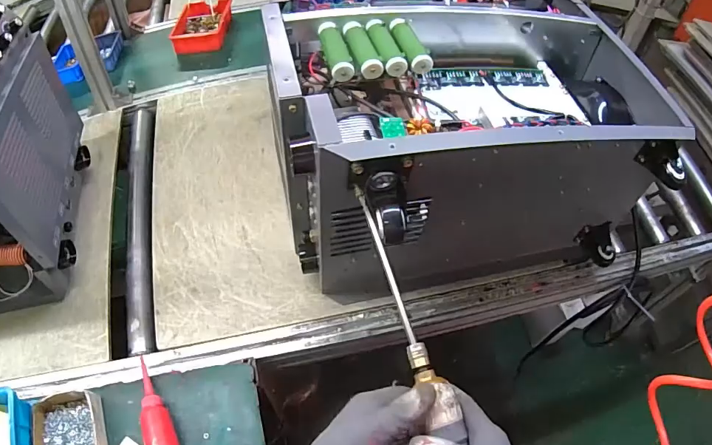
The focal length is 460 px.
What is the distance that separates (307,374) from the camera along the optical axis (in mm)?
1053

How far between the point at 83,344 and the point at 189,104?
0.558 meters

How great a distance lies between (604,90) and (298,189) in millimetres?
553

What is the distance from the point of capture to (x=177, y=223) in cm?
75.8

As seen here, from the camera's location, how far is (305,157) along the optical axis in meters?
0.468

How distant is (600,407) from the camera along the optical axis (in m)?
1.372

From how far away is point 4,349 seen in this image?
59.5cm

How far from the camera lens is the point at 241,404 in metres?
0.563

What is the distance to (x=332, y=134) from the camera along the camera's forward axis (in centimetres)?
44.3

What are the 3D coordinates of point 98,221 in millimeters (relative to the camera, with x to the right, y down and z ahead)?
(-479, -16, 754)

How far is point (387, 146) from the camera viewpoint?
1.440 feet

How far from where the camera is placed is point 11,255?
22.81 inches

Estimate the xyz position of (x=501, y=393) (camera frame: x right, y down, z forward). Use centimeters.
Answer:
(49.6, 56.5, 139.9)

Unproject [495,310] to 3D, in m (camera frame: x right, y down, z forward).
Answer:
(0.235, 0.143, 0.727)
